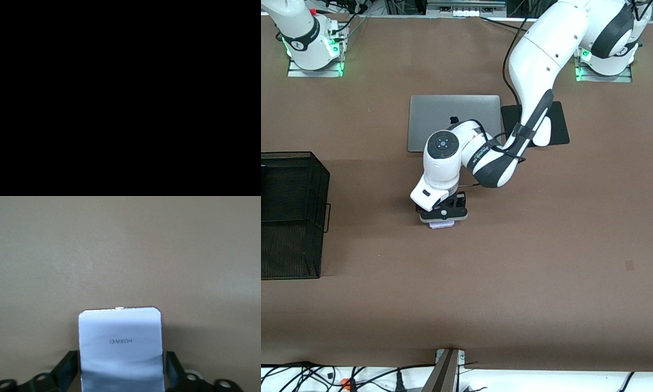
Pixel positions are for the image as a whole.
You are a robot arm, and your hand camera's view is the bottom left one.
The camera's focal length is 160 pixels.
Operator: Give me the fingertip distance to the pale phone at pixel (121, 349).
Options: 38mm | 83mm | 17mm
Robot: 38mm
